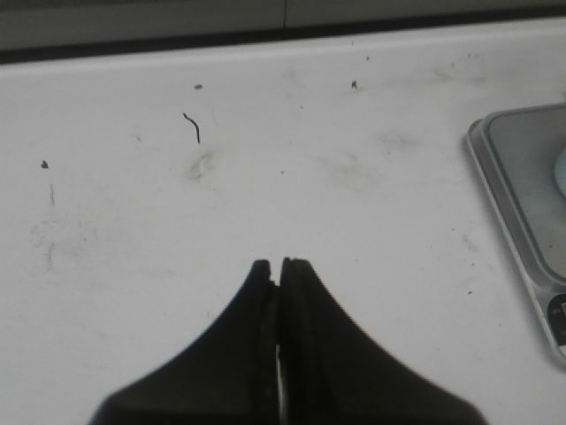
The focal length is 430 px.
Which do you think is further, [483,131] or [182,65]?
[182,65]

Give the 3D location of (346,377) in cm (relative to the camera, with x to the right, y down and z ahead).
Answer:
(0.9, 2.8, 6.6)

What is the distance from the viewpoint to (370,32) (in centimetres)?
44.5

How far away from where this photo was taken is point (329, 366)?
0.069 m

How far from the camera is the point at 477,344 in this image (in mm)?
310

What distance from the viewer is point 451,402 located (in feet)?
0.198

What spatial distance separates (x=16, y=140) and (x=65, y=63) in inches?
3.46

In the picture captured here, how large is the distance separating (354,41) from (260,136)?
0.486 ft

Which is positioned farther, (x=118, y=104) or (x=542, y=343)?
(x=118, y=104)

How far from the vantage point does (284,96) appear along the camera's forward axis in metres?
0.405

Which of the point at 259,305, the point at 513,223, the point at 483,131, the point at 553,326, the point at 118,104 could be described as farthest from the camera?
the point at 118,104

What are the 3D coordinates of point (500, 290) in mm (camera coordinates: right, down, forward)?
(162, 73, 328)

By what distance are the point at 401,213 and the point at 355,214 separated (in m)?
0.038

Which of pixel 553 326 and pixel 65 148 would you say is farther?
pixel 65 148

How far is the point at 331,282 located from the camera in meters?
0.326

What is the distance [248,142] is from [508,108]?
246mm

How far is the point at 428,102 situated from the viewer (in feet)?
1.338

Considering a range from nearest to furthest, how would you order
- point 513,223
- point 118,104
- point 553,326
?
1. point 553,326
2. point 513,223
3. point 118,104

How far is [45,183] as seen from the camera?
35.3 centimetres

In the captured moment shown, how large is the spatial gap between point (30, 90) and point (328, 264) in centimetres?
30.6

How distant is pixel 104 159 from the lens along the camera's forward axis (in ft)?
1.198

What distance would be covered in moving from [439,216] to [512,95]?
0.156 meters

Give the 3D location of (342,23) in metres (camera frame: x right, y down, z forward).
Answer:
(0.059, -0.169, 0.436)
